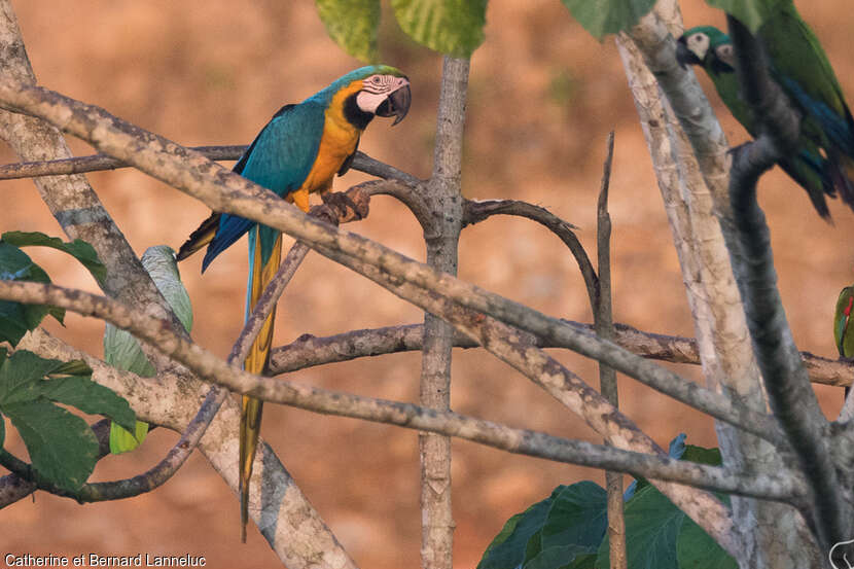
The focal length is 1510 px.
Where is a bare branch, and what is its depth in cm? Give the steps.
Location: (544, 221)
Edges: (468, 200), (599, 282)
Span in the image = √((599 - 468)² + (282 - 200)²) = 155 px
Real span ≈ 26.0 cm
Distance = focal length · real span / span in the image = 1510 · 26.0 / 155 = 253.3 cm
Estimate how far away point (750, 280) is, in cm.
180.8
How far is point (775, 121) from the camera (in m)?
1.675
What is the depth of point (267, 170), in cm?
301.7
